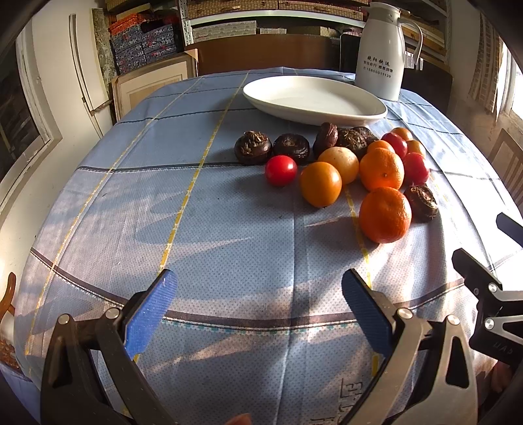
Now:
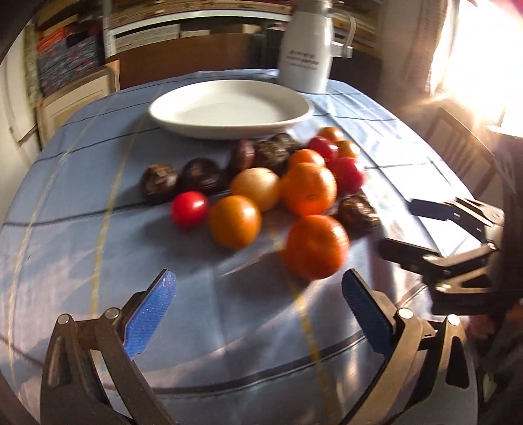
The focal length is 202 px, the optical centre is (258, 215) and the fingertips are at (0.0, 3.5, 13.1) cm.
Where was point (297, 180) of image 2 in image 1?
[374, 161]
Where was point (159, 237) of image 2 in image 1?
[249, 189]
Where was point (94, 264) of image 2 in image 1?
[181, 203]
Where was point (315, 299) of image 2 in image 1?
[380, 260]
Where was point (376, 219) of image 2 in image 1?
[436, 208]
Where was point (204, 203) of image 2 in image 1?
[295, 168]
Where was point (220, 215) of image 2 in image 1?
[311, 175]
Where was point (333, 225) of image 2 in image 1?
[401, 196]
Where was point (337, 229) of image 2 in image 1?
[404, 200]
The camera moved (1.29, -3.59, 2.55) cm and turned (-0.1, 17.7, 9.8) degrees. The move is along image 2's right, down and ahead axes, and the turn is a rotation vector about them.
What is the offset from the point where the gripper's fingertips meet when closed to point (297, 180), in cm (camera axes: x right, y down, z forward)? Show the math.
Same point in image 1: (374, 161)
Lens distortion: too large to triangulate
Estimated depth ≈ 15.3 cm
Right of the camera = (x - centre x) × depth / focal length = (297 - 258) × 15.3 / 202 = 3.0 cm
Down from the camera = (y - centre y) × depth / focal length = (180 - 215) × 15.3 / 202 = -2.7 cm
From the fingertips = (right, down, depth) - fingertips = (3.0, -2.7, 15.3) - (0.0, 3.5, 13.1) = (3.0, -6.2, 2.2) cm
Between the fingers? no
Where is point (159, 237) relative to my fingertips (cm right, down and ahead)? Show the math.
Same point in image 1: (249, 189)
Lens distortion: small
Corrected for the turn = (249, 189) rotated by (0.1, -17.7, -9.8) degrees = (179, 195)
Parallax in y = 195 - 237 = -42 px
Pixels from centre = 195 - 215 = -20 px
Depth = (focal length × move down - pixels from centre × move ahead) / parallax = (202 × (-3.59) - (-20) × 2.55) / (-42) = (-725.18 - (-51)) / (-42) = -674.18 / (-42) = 16.1 cm
Right of the camera ≈ -8.8 cm
Down from the camera ≈ 1.9 cm
From the fingertips = (right, down, depth) - fingertips = (-8.8, 1.9, 16.1) - (0.0, 3.5, 13.1) = (-8.8, -1.6, 3.0) cm
Between the fingers? no
